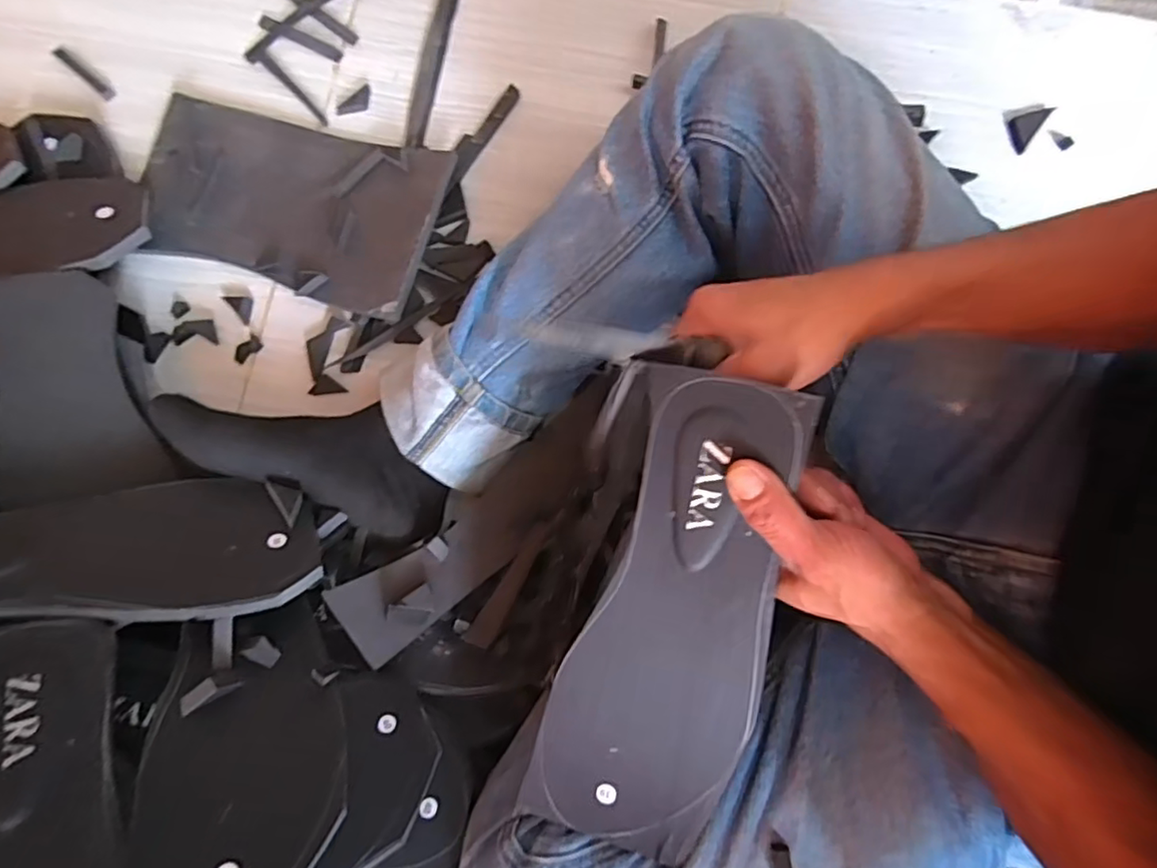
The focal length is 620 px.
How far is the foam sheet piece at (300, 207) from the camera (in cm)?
53.1
